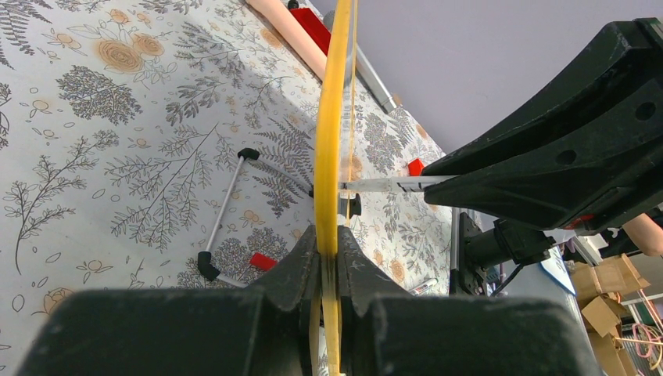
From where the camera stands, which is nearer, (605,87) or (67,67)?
(605,87)

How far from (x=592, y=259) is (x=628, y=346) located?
9.709 feet

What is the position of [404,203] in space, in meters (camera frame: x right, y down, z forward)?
(0.122, 0.020, 0.573)

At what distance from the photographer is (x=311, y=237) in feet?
0.400

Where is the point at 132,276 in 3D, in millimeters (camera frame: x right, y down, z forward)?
(-147, 62, 244)

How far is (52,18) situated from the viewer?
0.982 feet

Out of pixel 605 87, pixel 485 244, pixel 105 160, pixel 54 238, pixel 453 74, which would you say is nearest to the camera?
pixel 605 87

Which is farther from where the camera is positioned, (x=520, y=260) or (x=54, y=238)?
(x=520, y=260)

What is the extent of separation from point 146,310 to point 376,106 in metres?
0.688

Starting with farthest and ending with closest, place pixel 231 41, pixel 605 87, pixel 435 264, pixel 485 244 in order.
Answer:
pixel 485 244, pixel 435 264, pixel 231 41, pixel 605 87

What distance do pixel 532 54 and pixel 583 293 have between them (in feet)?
10.084

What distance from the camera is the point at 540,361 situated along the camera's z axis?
0.096 ft

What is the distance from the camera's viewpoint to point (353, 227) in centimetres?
44.5

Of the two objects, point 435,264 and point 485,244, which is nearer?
point 435,264

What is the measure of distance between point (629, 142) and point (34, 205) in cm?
33.8

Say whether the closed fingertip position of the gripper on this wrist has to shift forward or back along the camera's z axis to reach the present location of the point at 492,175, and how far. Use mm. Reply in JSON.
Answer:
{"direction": "forward", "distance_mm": 34}

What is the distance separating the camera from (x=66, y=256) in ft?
0.732

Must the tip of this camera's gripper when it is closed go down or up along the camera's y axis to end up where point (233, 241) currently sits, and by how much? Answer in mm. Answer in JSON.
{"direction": "down", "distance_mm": 28}

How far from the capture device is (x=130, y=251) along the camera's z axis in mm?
251

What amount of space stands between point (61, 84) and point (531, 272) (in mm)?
961

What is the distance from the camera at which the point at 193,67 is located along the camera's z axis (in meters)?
0.387

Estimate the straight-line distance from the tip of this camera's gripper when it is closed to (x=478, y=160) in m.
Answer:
0.109

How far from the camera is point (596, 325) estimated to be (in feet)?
9.598

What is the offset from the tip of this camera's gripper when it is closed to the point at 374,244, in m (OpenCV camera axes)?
(0.058, 0.053, 0.312)

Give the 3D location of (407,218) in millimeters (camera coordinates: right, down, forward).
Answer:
(123, 45, 555)

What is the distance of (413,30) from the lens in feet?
2.354

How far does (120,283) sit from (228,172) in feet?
0.484
